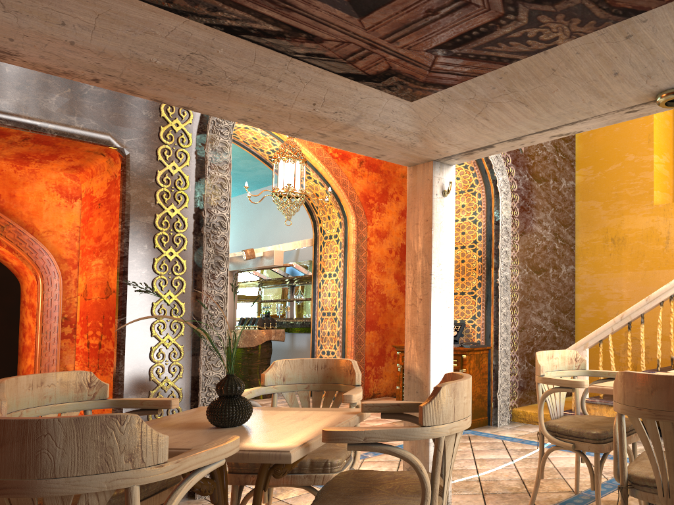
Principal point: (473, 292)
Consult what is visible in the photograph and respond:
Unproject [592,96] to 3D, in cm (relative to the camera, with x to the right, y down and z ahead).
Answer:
(55, -92, 262)

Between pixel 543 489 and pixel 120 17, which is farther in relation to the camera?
pixel 543 489

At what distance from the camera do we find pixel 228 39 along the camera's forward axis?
2239 mm

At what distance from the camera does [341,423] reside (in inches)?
104

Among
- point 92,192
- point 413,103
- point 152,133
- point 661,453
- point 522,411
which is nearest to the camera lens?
point 661,453

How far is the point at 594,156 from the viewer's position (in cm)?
883

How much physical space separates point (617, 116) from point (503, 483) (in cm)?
324

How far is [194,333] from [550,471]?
3.35 m

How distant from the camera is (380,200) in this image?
10.1 m

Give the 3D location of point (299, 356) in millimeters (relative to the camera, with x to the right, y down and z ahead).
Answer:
(-3559, 1328, 11605)

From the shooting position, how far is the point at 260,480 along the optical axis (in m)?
2.64

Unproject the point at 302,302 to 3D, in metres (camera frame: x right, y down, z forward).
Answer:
(-3.48, 0.21, 11.50)

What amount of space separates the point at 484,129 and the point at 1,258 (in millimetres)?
6614

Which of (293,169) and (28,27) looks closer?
(28,27)

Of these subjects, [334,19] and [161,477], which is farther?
[334,19]

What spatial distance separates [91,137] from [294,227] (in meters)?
7.93

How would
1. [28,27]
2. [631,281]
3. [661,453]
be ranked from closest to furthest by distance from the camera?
[28,27] < [661,453] < [631,281]

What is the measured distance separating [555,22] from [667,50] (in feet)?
1.59

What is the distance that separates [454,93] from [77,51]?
1551 mm

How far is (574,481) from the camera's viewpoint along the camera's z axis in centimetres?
453

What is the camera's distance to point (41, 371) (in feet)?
20.9

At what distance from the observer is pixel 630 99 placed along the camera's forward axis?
2.65 metres

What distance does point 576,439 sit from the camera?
3842 mm
